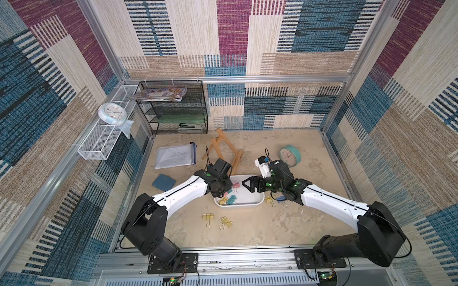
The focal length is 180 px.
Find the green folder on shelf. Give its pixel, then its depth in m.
(191, 119), 1.024 m
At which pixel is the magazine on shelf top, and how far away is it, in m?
(156, 94), 0.891 m
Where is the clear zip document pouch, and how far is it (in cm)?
(185, 154), 108.9 cm
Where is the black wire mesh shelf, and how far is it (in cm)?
(189, 115), 115.0 cm
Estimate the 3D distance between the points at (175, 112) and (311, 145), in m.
0.880
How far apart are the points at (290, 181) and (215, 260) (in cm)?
46.5
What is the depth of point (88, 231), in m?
0.718
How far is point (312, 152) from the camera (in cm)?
111.3
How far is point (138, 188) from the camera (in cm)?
97.0
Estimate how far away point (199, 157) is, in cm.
108.8
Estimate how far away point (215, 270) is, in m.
0.736
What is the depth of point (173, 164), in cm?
105.4
